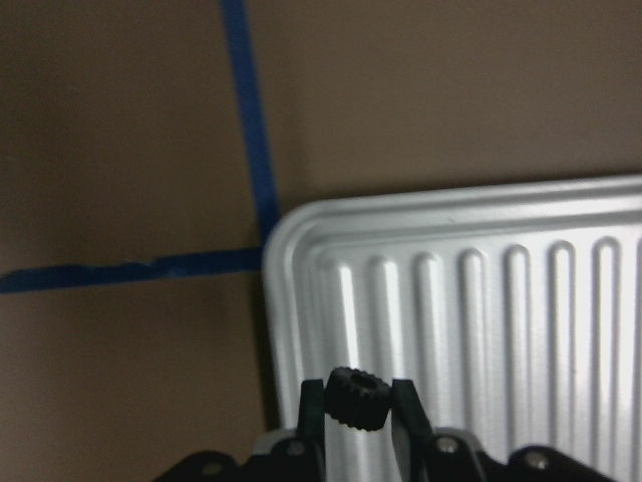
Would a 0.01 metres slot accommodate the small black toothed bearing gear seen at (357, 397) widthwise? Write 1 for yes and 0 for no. 0
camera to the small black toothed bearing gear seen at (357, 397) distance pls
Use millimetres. 141 millimetres
